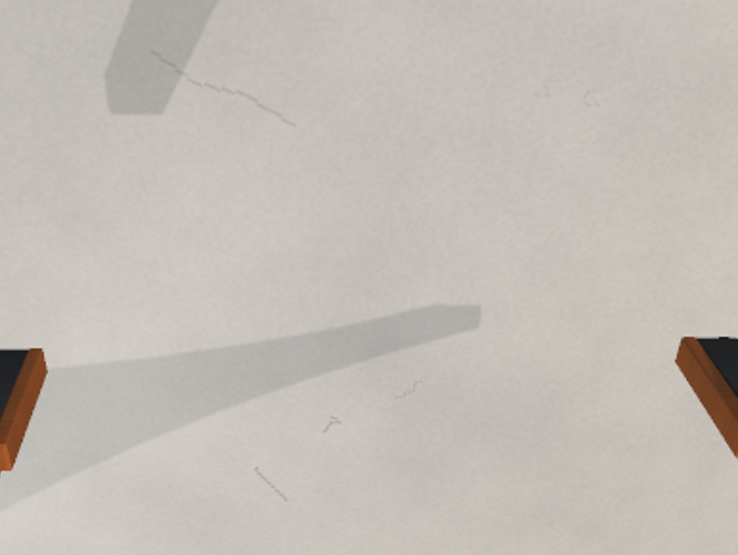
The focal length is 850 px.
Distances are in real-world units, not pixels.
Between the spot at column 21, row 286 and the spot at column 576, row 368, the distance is 9.3 cm.
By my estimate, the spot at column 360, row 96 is 12.0 cm from the camera.
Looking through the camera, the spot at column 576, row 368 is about 14.9 cm away.
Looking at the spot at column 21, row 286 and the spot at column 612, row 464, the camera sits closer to the spot at column 21, row 286.
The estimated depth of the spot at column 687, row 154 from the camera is 12.9 cm.
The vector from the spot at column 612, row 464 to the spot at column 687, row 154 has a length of 6.1 cm.
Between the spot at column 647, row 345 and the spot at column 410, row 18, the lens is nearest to the spot at column 410, row 18.
